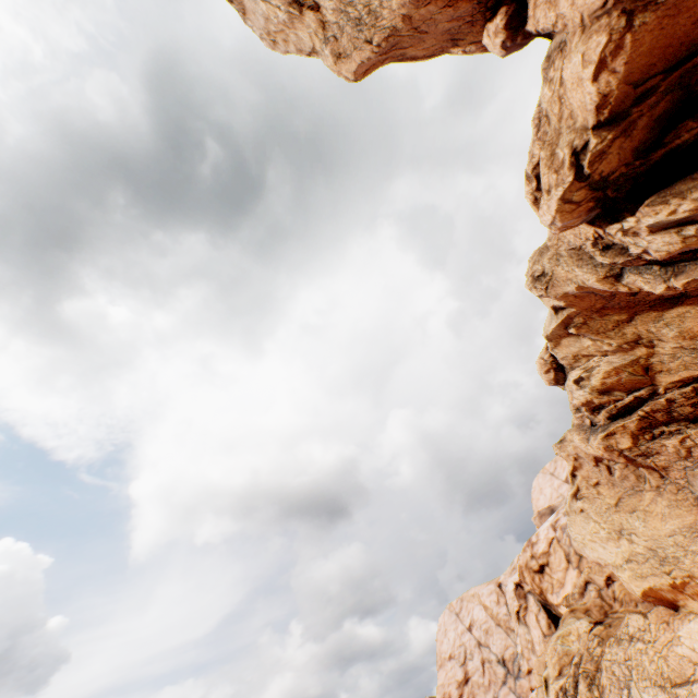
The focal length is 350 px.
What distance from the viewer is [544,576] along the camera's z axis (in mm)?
52656

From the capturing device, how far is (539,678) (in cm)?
3975

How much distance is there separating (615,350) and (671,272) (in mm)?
11283

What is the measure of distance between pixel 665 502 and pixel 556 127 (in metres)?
31.1

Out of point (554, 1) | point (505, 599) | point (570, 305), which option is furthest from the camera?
point (505, 599)

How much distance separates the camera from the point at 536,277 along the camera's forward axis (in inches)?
903

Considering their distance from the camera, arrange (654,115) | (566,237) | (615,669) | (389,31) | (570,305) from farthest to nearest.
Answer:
(615,669)
(570,305)
(566,237)
(389,31)
(654,115)

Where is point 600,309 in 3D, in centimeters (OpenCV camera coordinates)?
(1618, -256, 2247)

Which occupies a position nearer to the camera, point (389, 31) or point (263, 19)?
point (389, 31)

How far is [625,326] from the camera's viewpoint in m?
22.6

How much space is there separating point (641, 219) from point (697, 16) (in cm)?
547

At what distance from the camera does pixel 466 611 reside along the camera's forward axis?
79.1 m

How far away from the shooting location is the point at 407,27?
14367 millimetres

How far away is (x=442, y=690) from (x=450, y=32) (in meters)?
103

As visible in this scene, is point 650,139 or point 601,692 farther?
point 601,692

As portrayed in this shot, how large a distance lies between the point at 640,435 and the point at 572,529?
1909 cm

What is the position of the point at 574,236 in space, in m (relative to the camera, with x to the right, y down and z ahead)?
(11.25, -5.64, 17.44)

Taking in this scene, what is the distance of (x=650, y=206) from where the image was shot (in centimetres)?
1185

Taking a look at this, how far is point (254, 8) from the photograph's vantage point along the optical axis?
18.9 meters

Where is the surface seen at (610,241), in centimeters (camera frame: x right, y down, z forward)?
(1175, -483, 1570)

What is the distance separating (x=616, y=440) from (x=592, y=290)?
14.8m

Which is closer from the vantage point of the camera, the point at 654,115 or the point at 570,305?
the point at 654,115

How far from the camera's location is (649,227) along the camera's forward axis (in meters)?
12.5
